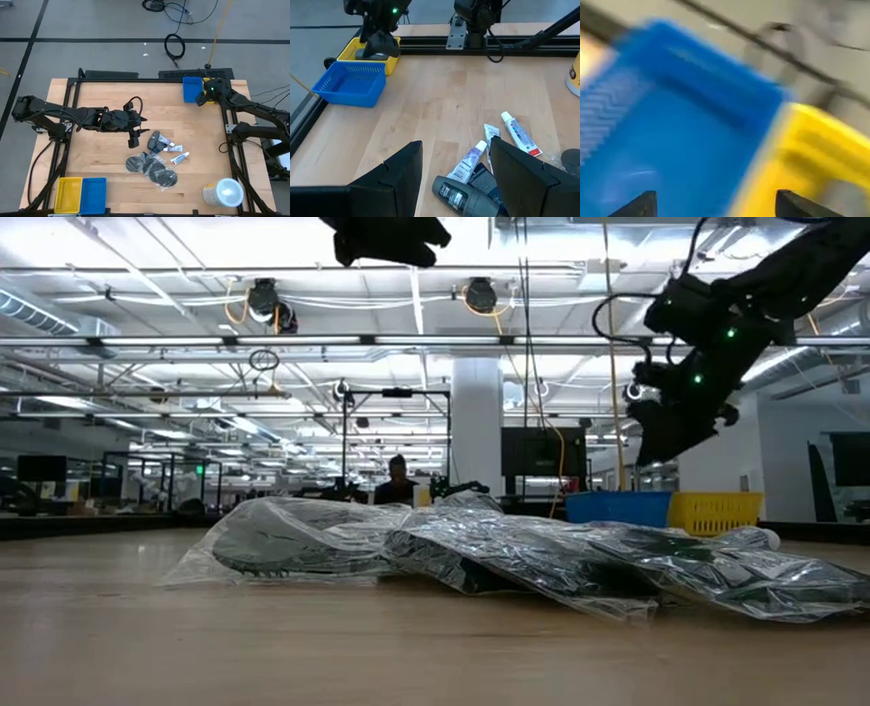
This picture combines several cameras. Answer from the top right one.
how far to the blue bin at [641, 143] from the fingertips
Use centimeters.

12.5 cm.

